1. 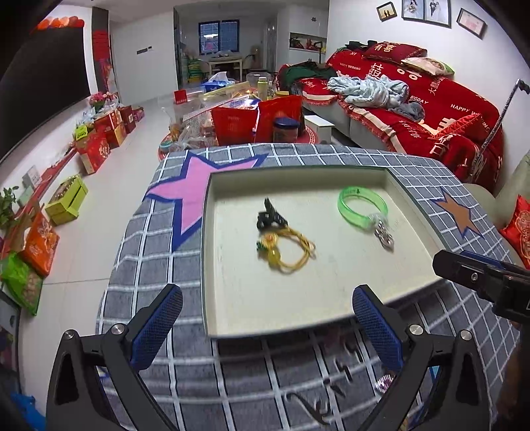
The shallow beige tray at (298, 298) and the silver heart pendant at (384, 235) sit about 14.1 cm from each other.
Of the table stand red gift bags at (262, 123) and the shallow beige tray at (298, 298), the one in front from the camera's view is the shallow beige tray.
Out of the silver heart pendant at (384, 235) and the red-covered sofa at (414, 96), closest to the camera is the silver heart pendant.
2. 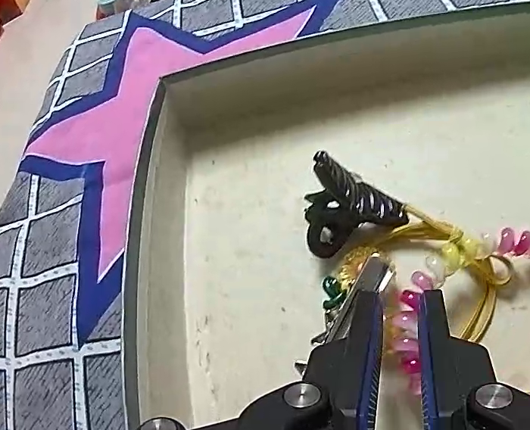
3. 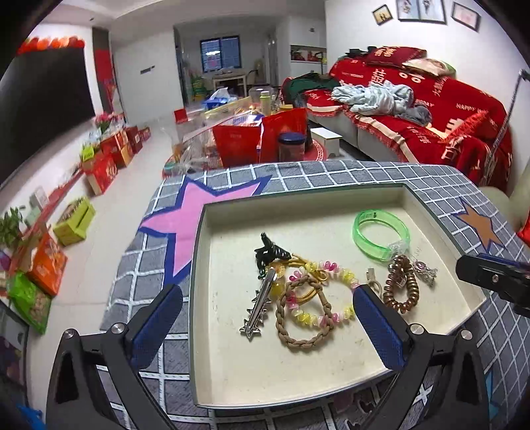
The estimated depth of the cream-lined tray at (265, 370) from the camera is 13.1 cm.
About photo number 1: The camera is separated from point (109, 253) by 84.9 cm.
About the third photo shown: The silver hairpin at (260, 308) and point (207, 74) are 609.5 cm apart.
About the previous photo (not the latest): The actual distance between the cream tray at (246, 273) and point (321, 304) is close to 3.2 cm.
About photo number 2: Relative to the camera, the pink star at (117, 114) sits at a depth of 25.4 cm.
